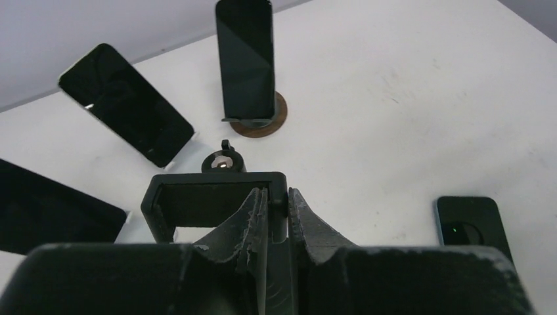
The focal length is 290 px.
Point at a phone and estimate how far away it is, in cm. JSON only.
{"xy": [103, 82], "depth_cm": 29.9}
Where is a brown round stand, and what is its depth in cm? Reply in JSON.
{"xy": [252, 132], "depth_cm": 42.5}
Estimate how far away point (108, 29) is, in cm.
48.0
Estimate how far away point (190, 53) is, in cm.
52.4
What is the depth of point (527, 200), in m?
0.35
